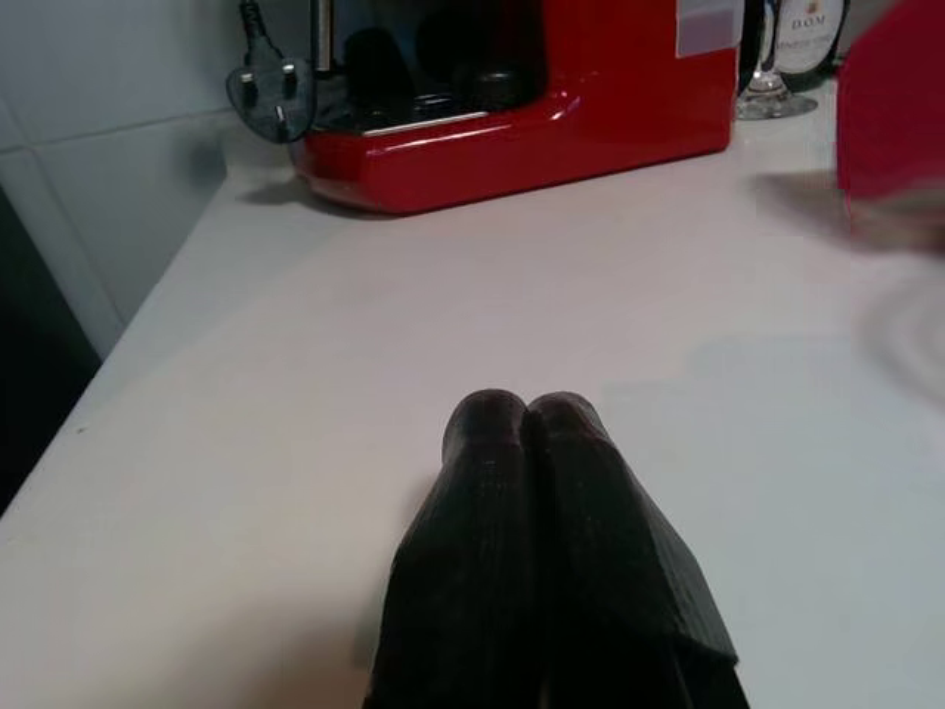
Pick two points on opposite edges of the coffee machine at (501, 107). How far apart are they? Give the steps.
Actual size ≈ 26.8 cm
Opposite edges: (236, 107), (733, 107)
Size in pixels = 733 - 236 = 497 px
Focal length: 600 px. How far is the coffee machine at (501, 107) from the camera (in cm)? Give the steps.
Depth = focal length · actual size / size in pixels = 600 · 26.8 / 497 = 32.4 cm
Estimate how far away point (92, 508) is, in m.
0.149
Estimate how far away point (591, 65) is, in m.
0.299
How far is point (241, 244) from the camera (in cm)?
31.0
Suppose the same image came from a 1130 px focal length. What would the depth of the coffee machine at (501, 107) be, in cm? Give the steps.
Depth = focal length · actual size / size in pixels = 1130 · 26.8 / 497 = 60.9 cm
